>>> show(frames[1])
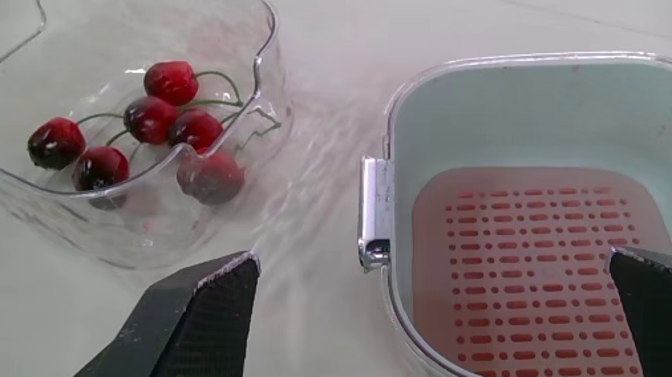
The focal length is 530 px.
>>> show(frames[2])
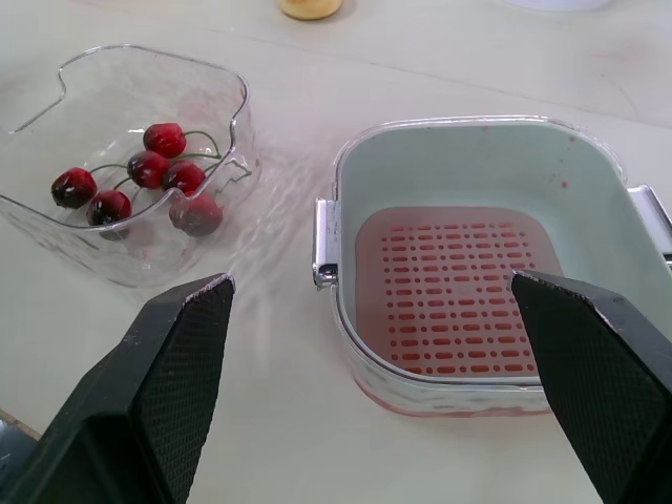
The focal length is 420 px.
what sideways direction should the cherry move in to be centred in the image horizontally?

Right

